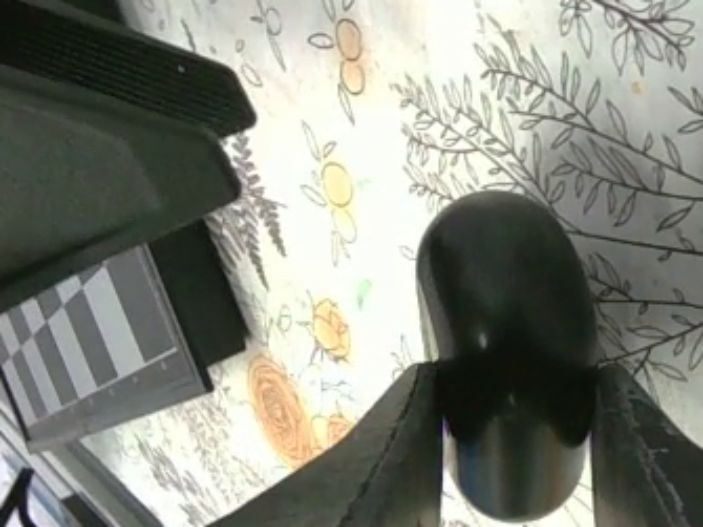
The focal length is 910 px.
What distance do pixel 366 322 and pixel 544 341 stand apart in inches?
4.34

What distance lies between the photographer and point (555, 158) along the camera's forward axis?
156 millimetres

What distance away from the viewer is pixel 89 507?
558 mm

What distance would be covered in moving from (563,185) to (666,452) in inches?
2.76

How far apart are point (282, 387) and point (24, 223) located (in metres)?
0.143

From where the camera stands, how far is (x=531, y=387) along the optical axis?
12.3cm

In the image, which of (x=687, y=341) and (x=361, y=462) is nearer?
(x=361, y=462)

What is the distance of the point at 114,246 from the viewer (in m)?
0.155

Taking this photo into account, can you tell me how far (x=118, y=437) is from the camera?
46.5 centimetres

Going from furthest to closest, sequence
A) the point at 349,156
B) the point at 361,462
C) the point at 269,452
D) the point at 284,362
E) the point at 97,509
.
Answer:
the point at 97,509
the point at 269,452
the point at 284,362
the point at 349,156
the point at 361,462

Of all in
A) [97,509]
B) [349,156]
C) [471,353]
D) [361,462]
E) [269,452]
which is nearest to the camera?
[361,462]

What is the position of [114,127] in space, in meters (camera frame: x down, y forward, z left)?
(-0.021, 0.146, 0.035)

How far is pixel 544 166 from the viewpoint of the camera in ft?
0.522

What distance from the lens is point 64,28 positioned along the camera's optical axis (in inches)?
6.91

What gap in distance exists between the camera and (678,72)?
0.421ft

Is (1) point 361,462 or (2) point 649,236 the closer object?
(1) point 361,462

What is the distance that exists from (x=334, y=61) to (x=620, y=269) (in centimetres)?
8.7

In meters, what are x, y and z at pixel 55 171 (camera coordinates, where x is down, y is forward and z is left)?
(-0.014, 0.148, 0.044)

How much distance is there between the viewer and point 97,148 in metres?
0.147

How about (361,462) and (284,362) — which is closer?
(361,462)

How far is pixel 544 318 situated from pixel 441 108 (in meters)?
0.069

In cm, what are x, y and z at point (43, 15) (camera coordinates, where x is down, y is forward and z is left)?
(-4.4, 17.5, 5.4)
